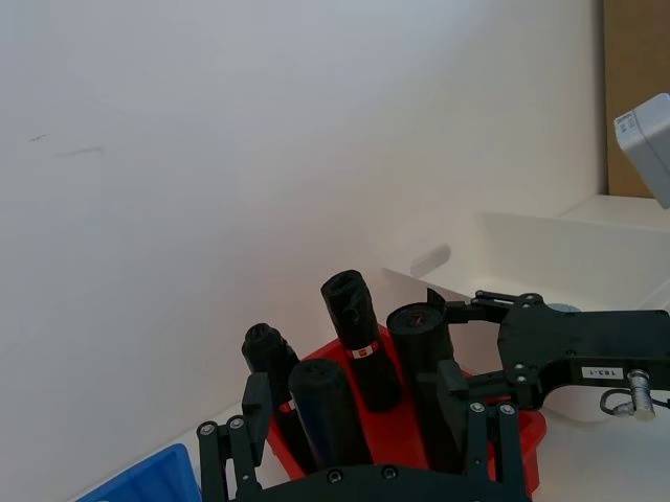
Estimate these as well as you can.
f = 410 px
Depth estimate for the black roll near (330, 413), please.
27.4 centimetres

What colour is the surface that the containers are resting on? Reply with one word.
White

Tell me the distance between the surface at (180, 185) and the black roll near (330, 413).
30.8 centimetres

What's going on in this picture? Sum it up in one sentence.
A black robotic gripper is positioned over a red bin holding several black cylindrical rolls, with a white bin and part of a blue one nearby.

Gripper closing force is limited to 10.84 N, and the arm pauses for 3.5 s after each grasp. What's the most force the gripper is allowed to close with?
10.84 N

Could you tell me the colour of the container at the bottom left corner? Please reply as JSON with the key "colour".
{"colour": "blue"}

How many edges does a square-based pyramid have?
Eight edges

